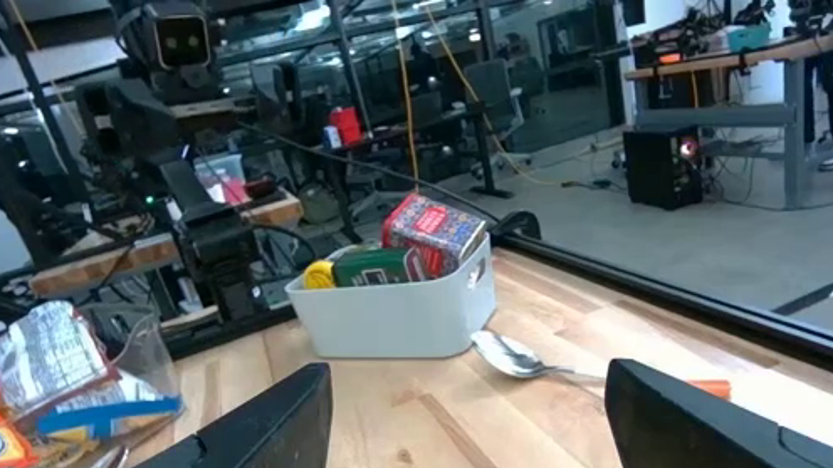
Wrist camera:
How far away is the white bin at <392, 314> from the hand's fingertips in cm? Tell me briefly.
About 41.3 cm straight-line.
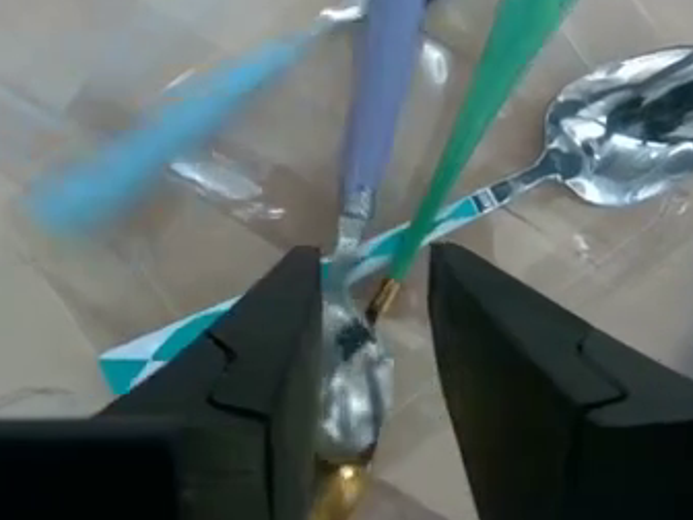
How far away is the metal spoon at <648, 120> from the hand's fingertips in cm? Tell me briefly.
About 14.5 cm straight-line.
